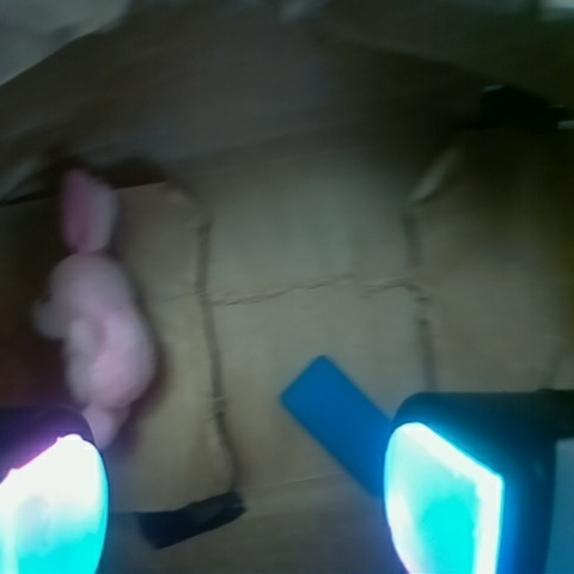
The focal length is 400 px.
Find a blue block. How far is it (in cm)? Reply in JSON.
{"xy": [339, 415], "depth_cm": 17.6}
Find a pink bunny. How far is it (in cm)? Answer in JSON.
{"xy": [92, 313], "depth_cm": 15.0}
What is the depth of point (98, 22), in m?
0.08
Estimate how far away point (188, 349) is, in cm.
18.4
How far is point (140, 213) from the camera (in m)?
0.18
